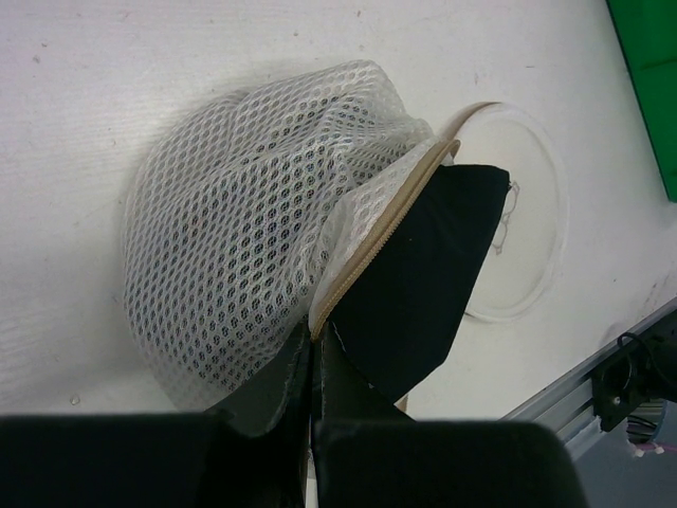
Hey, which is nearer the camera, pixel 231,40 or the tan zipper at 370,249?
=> the tan zipper at 370,249
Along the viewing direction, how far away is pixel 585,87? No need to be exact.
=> approximately 0.36 m
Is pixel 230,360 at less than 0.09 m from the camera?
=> no
